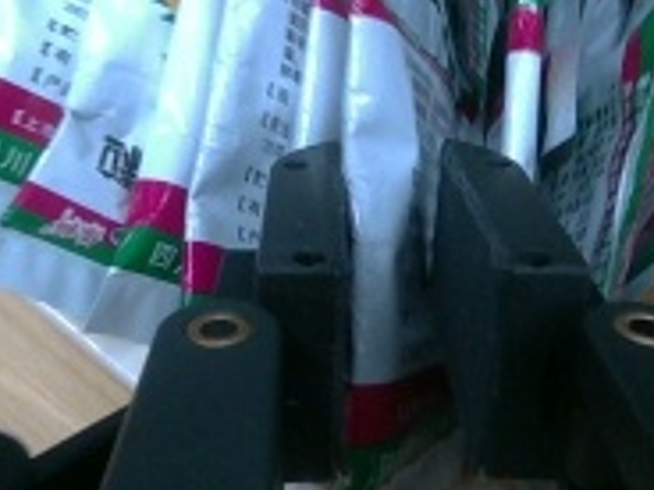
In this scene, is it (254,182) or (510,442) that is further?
(254,182)

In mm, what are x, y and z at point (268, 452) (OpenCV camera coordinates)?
(-4, 15, 58)

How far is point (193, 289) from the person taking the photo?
105 millimetres

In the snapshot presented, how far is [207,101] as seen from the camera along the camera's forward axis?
11.4 centimetres

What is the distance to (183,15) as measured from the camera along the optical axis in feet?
0.380

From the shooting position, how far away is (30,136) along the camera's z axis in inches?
4.40

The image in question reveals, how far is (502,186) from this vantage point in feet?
0.285

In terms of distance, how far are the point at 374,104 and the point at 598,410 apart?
0.042 m

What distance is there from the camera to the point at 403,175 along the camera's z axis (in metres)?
0.092

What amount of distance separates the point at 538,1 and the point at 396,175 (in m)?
0.045

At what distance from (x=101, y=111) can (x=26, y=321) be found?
8.1 centimetres

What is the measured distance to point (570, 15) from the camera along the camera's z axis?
123mm

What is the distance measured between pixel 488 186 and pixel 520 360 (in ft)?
0.069

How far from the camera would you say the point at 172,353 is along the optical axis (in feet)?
0.222

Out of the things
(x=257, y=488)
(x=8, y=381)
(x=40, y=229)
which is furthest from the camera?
(x=8, y=381)

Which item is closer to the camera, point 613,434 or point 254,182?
point 613,434

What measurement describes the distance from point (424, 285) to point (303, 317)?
0.027 metres

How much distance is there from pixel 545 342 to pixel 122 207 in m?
0.065

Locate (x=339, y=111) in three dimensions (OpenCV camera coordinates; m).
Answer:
(0.002, -0.018, 0.105)

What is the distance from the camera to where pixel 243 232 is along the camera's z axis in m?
0.109

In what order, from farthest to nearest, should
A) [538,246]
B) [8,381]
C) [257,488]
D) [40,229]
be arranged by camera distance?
[8,381]
[40,229]
[538,246]
[257,488]

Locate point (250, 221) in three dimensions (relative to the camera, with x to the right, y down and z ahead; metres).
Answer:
(-0.011, -0.004, 0.111)

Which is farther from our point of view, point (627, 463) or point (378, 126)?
point (378, 126)
